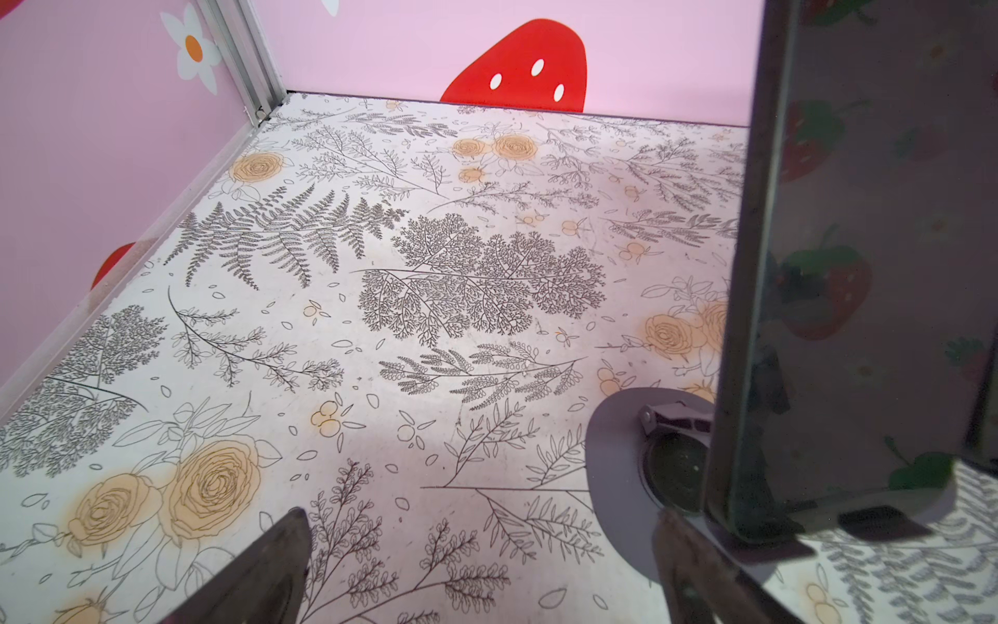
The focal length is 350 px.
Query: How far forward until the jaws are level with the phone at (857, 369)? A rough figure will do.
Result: 1 centimetre.
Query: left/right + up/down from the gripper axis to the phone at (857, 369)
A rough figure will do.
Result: It's 9 centimetres to the right and 4 centimetres up.
